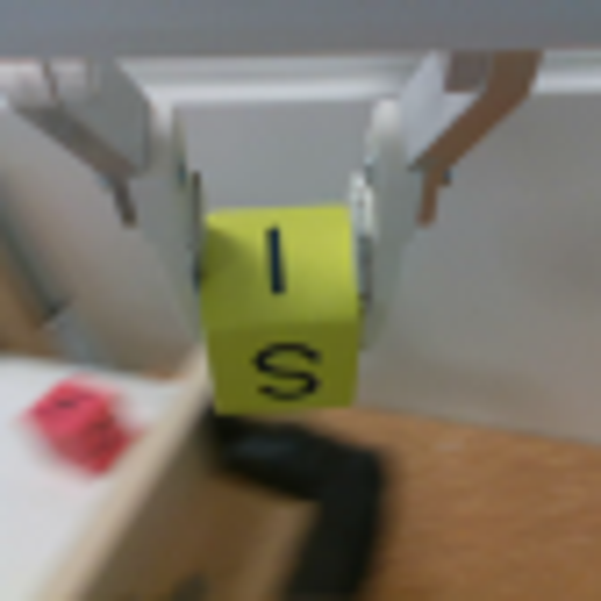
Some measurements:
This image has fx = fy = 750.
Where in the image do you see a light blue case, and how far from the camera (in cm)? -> no light blue case in this image
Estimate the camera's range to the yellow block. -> approx. 18.7 cm
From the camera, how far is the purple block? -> not in view
